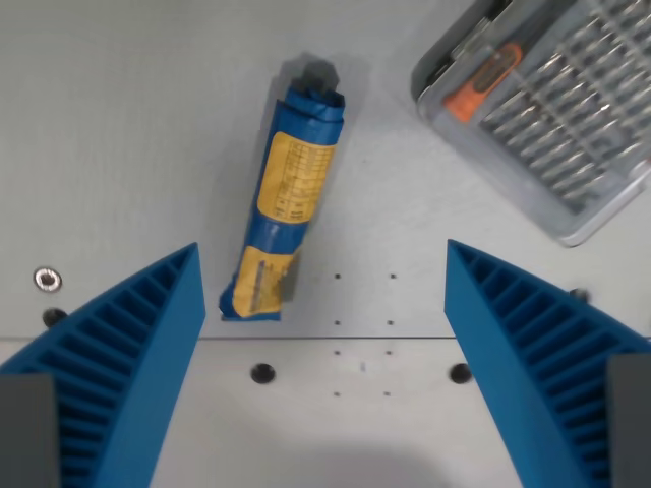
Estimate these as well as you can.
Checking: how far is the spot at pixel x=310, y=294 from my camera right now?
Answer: about 41.0 centimeters
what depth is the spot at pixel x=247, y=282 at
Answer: about 36.7 centimeters
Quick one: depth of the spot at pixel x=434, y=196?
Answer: about 37.9 centimeters
